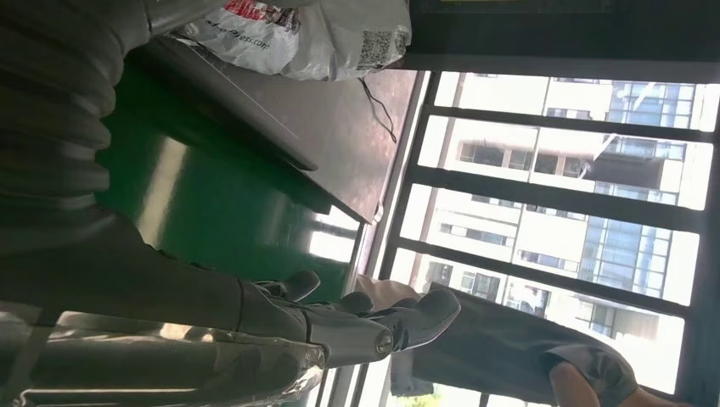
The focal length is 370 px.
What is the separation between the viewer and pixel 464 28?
0.367 m

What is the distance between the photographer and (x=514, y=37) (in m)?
0.342

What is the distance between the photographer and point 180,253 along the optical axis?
35.8 cm

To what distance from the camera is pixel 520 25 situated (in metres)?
0.341

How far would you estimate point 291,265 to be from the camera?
0.539m
